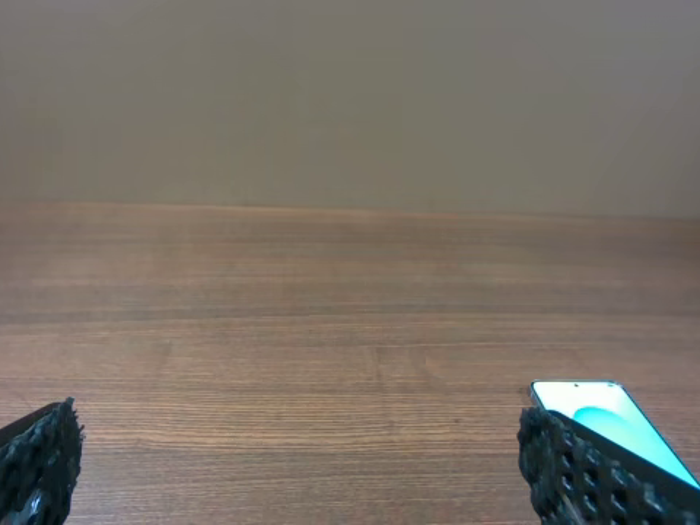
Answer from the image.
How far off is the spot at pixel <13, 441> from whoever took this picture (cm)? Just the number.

7.0

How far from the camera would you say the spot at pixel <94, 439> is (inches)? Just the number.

11.2

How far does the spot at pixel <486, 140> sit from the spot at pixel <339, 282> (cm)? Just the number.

28.7

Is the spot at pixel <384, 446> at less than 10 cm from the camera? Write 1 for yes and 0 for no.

0

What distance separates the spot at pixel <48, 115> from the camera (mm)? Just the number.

528

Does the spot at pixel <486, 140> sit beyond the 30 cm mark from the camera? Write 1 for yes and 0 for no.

1

